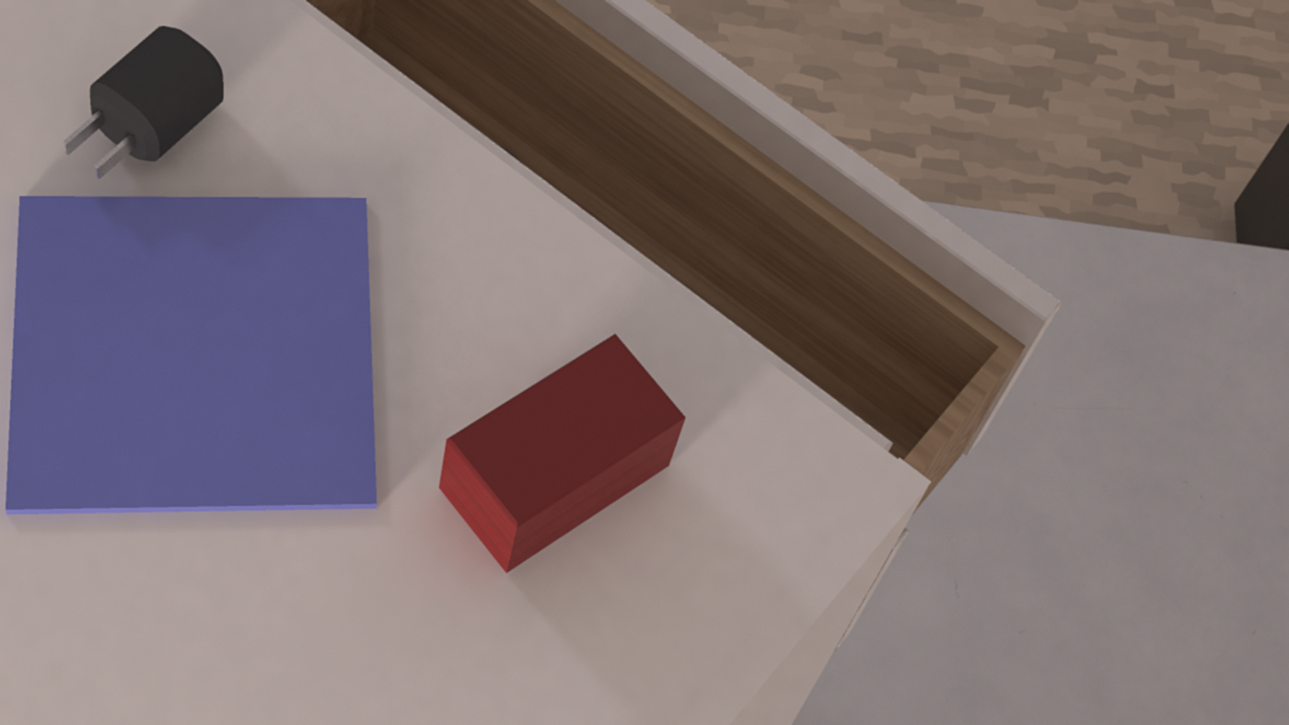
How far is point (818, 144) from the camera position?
96.6 cm

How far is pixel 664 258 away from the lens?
3.516ft

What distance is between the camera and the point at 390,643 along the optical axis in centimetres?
67.8

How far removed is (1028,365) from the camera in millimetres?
1414

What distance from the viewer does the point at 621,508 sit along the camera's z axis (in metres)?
0.709

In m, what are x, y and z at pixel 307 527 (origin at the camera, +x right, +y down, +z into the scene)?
(-0.097, 0.048, 0.691)

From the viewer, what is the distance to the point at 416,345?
2.377 ft

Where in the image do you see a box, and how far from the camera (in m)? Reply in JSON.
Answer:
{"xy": [560, 452], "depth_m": 0.677}

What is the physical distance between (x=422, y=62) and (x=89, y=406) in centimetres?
43.6

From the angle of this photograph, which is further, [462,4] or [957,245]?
[462,4]

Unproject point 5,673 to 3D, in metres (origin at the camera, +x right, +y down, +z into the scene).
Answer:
(-0.176, 0.086, 0.658)

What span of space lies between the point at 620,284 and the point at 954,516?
2.136 ft

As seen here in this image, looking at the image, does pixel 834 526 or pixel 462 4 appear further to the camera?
pixel 462 4

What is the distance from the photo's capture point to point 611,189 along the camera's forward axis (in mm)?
1069

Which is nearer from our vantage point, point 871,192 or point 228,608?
point 228,608

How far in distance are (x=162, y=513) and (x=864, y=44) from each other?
5.946 ft

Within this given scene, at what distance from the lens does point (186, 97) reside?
72.8 centimetres

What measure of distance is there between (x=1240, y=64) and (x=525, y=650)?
1.953 metres
